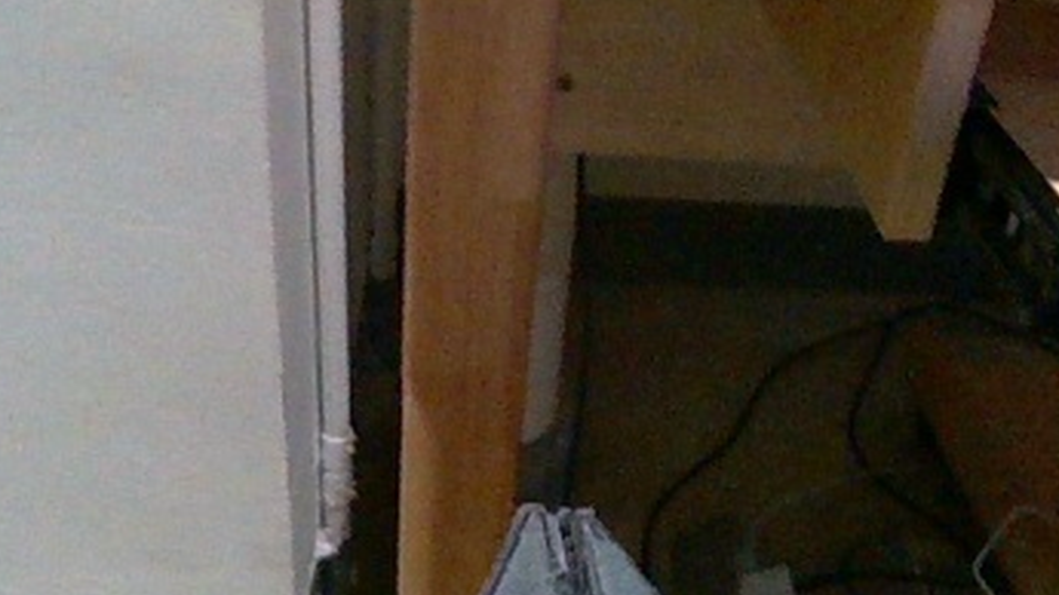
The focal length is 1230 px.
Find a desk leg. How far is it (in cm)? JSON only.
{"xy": [486, 1], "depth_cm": 31.4}
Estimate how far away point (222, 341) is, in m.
0.754
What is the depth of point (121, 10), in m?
0.642
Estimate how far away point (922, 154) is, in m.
0.333
